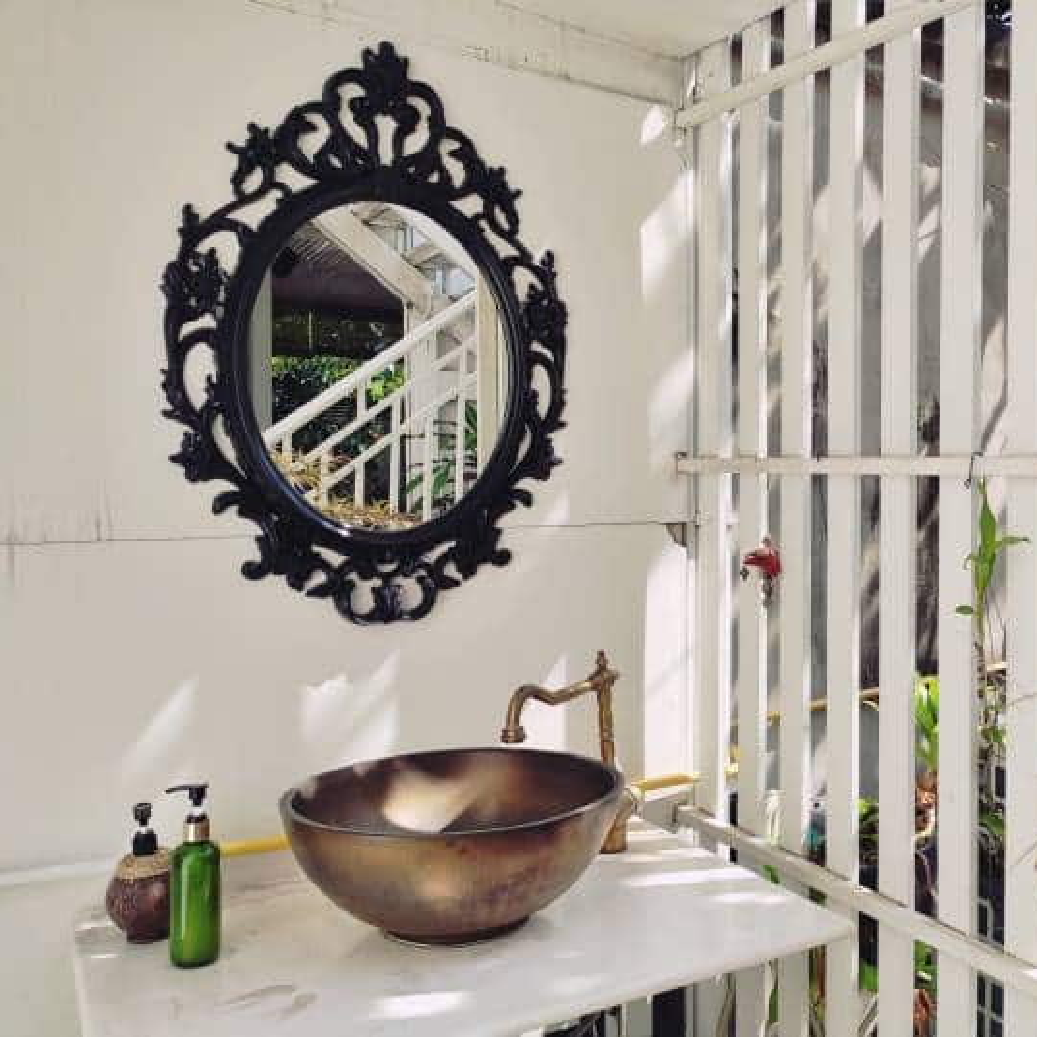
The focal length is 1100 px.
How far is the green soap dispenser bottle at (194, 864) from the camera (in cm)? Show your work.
Opposite edges: (193, 783), (194, 969)
Physical size ≈ 24.5 cm
Apparent size = √((194 − 193)² + (969 − 783)²) = 186 px
Depth = focal length × physical size ÷ apparent size = 1100 × 24.5 ÷ 186 = 144.9 cm
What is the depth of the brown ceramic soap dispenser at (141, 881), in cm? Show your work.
Opposite edges: (139, 803), (136, 944)
Physical size ≈ 19.4 cm
Apparent size = √((139 − 136)² + (944 − 803)²) = 141 px
Depth = focal length × physical size ÷ apparent size = 1100 × 19.4 ÷ 141 = 151.3 cm
